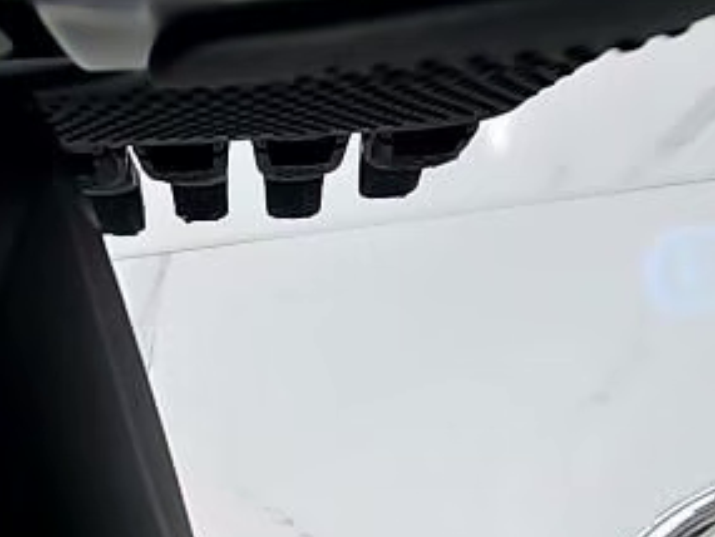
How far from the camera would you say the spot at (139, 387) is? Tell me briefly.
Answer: 0.066 metres or so.
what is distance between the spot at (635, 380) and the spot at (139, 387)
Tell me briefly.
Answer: Estimated: 0.460 metres.
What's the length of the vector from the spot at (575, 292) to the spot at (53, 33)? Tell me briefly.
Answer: Estimated: 0.471 metres.
